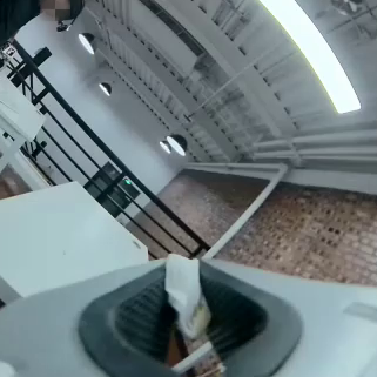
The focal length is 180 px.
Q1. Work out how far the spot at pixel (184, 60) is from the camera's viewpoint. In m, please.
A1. roughly 2.21 m

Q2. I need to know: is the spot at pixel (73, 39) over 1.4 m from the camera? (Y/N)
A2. Y

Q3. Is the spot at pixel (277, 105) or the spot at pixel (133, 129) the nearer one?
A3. the spot at pixel (277, 105)

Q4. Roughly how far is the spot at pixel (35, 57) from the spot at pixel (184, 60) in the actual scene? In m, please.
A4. roughly 2.95 m

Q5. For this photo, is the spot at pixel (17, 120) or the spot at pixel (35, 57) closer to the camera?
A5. the spot at pixel (17, 120)

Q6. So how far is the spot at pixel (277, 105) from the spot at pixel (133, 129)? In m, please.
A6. roughly 4.01 m

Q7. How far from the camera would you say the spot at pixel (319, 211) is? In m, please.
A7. roughly 1.65 m

